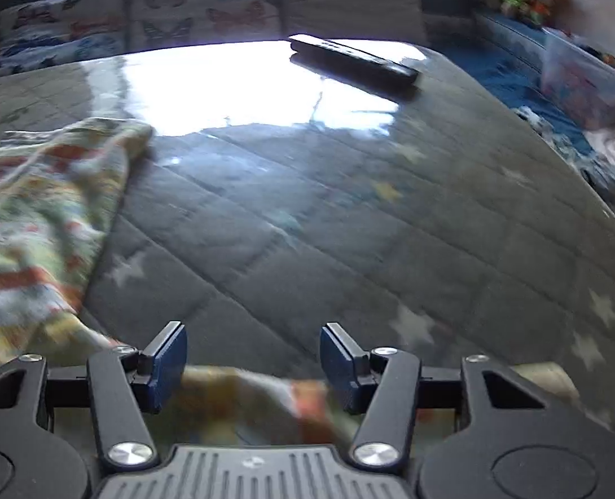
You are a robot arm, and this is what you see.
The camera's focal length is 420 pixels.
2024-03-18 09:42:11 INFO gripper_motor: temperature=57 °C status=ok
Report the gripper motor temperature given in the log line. The gripper motor temperature is 57 °C.
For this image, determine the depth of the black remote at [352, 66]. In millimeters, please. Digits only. 427
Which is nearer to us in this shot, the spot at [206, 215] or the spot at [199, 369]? spot at [199, 369]
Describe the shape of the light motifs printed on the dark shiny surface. Five-pointed stars
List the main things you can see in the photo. There is a dark remote, a multicoloured cloth, a shiny surface with a star pattern, a clear plastic bin and part of a gripper.
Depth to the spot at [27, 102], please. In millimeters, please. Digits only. 361
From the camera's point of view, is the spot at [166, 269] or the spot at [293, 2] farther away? spot at [293, 2]
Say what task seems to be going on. Handling a patterned cloth on a table
